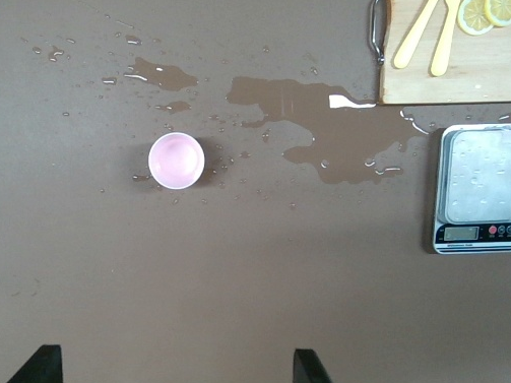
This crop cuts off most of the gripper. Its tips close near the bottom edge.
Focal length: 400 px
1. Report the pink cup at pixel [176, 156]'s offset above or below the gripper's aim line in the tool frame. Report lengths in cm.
11.9 cm up
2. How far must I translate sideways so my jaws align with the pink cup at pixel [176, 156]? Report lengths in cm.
2.9 cm left
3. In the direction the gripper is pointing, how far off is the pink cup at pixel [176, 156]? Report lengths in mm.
415 mm
